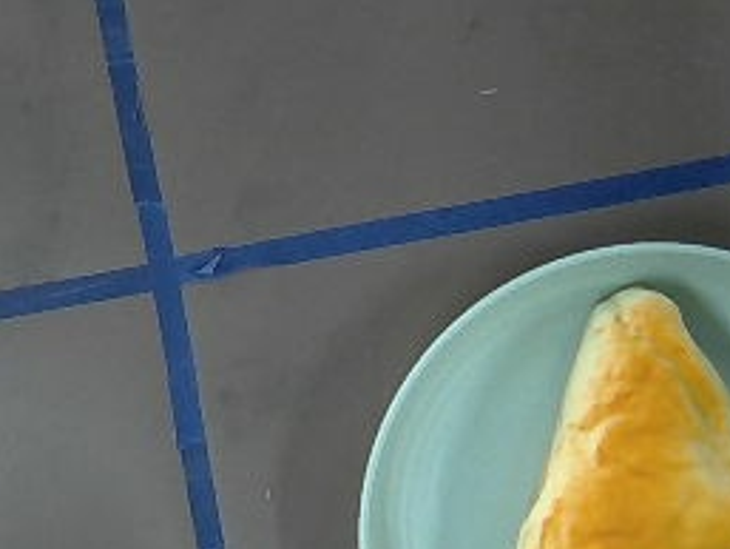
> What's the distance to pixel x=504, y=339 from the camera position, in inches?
Pixel x=504, y=339 sits about 18.7 in away.
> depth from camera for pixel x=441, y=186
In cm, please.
Approximately 48.0 cm.
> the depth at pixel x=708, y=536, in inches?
Roughly 17.5 in.
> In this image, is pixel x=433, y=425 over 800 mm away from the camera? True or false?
false
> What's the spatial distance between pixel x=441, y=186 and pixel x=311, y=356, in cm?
Looks like 7.7 cm.
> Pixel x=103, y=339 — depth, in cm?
Estimated at 46.9 cm.
